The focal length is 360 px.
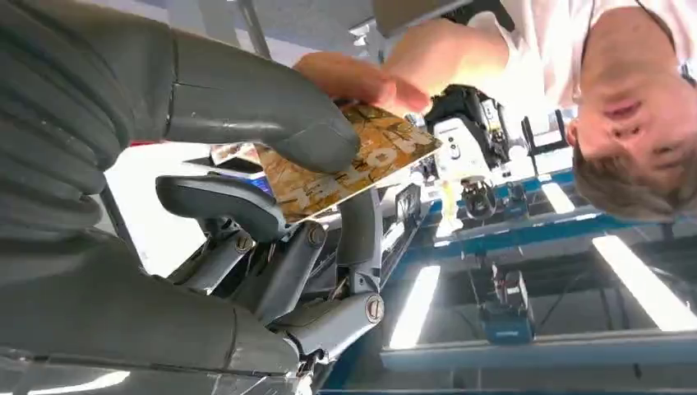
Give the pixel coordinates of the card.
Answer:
[354,169]

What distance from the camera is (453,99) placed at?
2.20 meters
